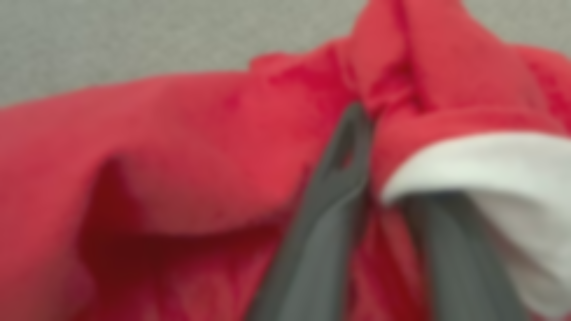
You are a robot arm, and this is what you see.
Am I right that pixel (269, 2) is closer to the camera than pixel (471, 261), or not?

nope

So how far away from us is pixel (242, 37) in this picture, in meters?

0.210

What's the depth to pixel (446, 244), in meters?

0.068

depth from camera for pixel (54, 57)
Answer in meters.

0.206

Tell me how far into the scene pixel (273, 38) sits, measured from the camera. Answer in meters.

0.209

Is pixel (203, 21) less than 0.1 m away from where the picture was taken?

nope

